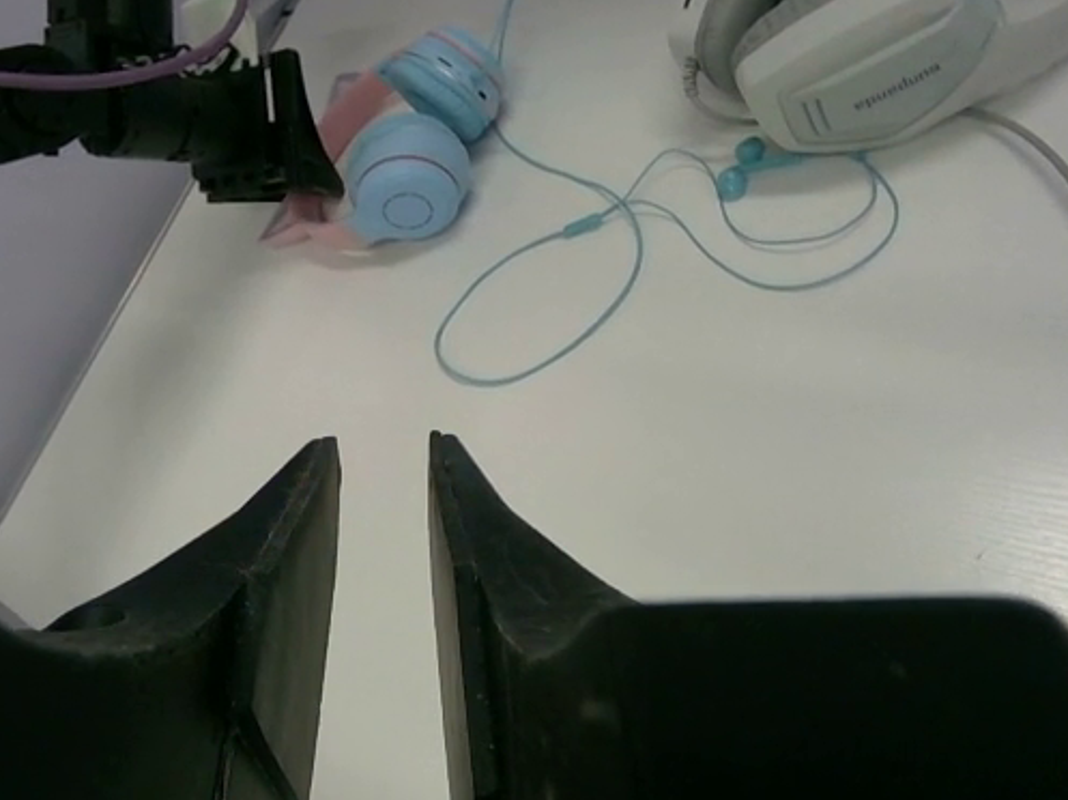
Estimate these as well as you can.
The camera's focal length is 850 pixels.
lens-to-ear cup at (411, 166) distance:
550 mm
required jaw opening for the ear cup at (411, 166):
81 mm
